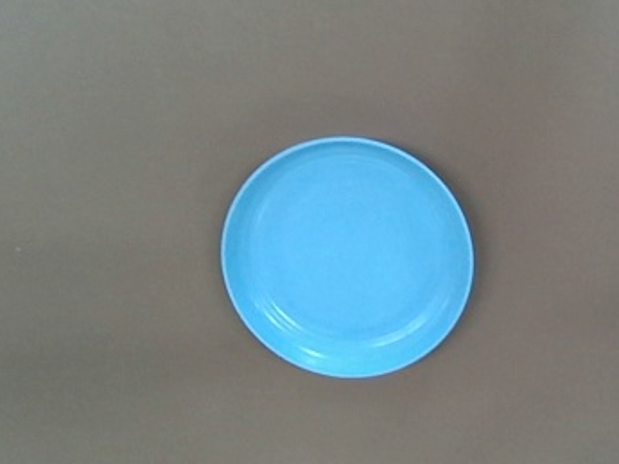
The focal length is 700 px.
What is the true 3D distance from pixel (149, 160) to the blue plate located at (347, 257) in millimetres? 175 millimeters
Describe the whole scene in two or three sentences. A single round, light blue plate sits on a plain greyish-brown surface, seen from above. It is slightly right of the middle of the photo, with a few glossy highlights along its lower edge. Nothing else is on the surface around it.
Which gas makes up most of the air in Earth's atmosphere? Nitrogen
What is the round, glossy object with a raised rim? It is a plate.
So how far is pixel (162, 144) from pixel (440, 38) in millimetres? 233 millimeters
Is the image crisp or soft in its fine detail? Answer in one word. Soft
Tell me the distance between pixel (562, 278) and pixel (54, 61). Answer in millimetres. 434 millimeters
